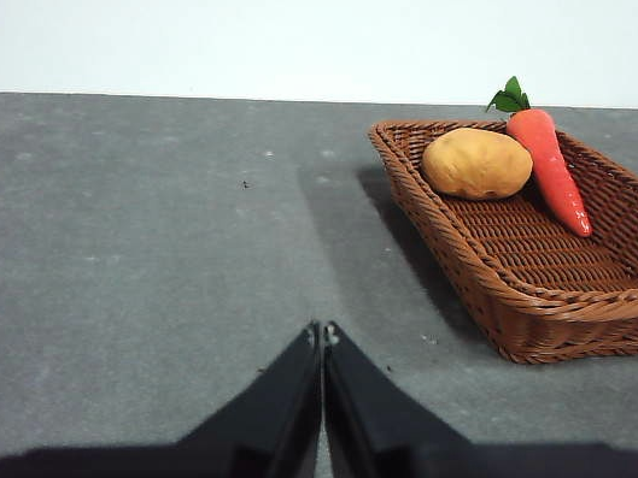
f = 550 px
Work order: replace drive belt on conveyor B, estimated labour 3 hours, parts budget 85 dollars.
**Question:** Is it the case that the rounded yellow-orange fruit at <476, 161> is closer to the camera than the spot at <452, 356>? Write 1 for yes and 0 for no.
**Answer:** 0

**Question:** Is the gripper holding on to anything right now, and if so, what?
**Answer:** No, nothing

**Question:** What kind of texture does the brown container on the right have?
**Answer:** It has a woven, wicker-like texture.

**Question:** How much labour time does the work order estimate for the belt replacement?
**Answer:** The work order estimates 3 hours of labour.

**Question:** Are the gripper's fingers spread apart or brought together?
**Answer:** Closed, or nearly so

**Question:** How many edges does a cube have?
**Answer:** A cube has 12 edges.

